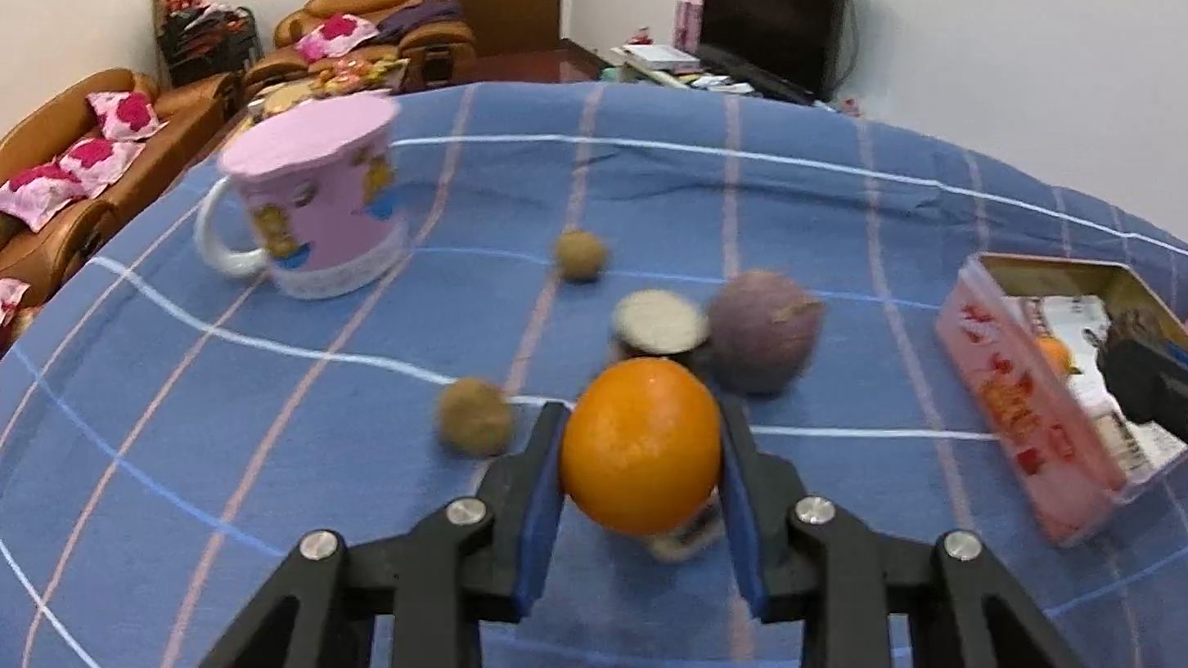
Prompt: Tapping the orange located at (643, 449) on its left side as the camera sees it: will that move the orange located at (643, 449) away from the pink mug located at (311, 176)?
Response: yes

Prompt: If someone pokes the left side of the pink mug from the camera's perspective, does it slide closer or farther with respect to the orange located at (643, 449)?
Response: closer

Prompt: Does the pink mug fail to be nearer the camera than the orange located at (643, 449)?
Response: yes

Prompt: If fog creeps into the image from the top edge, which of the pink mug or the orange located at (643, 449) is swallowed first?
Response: the pink mug

